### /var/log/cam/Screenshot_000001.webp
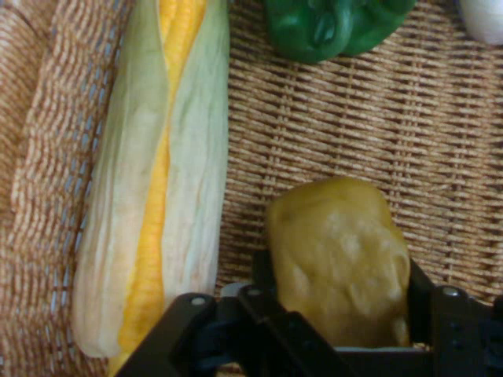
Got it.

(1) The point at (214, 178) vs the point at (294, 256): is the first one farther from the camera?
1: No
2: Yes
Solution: 2
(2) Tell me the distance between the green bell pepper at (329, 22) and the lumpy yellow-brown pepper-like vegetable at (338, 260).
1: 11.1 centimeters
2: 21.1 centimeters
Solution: 1
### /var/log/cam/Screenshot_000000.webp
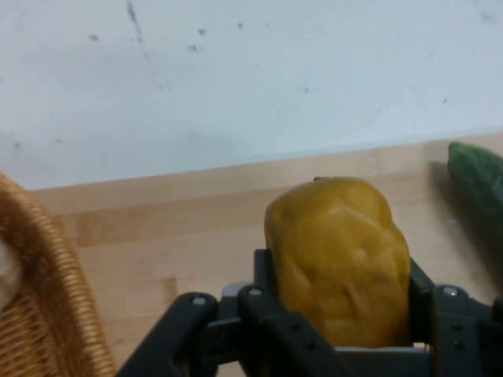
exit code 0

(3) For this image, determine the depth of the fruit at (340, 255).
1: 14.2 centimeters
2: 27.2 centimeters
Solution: 1
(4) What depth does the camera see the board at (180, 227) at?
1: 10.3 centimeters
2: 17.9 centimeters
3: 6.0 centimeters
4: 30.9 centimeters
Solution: 4
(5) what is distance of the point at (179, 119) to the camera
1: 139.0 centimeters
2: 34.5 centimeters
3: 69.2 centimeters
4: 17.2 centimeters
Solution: 2
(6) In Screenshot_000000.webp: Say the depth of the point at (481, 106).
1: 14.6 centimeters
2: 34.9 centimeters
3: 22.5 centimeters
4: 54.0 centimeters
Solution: 2
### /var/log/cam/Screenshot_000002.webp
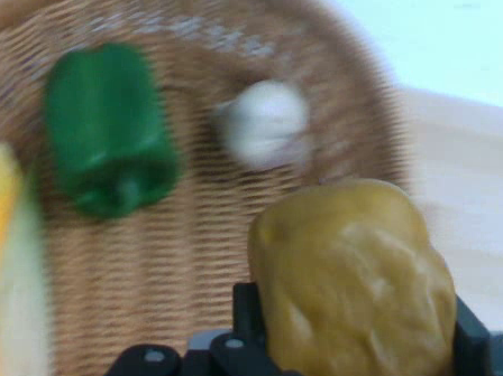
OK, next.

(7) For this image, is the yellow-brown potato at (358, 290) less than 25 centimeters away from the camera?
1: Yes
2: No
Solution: 1
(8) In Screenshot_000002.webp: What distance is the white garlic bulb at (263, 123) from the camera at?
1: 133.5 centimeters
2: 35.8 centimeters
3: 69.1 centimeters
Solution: 2
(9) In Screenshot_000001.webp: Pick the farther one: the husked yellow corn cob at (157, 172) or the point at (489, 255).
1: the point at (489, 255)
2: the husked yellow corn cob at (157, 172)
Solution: 1
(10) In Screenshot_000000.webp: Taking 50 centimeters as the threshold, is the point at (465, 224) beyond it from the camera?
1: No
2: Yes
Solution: 1
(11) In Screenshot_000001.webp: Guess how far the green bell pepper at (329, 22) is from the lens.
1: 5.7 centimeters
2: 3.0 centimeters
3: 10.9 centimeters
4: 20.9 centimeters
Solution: 4
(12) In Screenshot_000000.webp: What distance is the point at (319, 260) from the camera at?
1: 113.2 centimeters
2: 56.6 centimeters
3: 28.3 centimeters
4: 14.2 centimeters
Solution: 4
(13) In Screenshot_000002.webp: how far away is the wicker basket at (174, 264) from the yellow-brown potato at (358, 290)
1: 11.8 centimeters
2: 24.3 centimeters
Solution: 2
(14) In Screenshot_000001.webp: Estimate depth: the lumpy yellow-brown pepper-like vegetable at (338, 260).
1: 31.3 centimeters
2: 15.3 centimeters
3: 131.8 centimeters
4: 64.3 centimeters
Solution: 2
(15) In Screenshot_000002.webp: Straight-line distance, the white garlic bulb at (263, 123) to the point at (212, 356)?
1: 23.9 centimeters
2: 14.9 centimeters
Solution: 1
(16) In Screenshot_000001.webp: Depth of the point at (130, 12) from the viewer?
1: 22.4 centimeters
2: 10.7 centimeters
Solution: 1
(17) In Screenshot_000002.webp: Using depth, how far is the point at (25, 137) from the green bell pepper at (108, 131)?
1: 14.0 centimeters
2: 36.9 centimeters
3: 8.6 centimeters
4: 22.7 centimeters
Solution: 3
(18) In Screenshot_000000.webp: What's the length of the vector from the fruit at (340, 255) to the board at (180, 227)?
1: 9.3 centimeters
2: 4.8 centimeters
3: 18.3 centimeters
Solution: 3
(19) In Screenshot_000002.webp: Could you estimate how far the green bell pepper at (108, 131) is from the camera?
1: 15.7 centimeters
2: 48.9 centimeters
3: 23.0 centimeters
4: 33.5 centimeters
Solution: 4
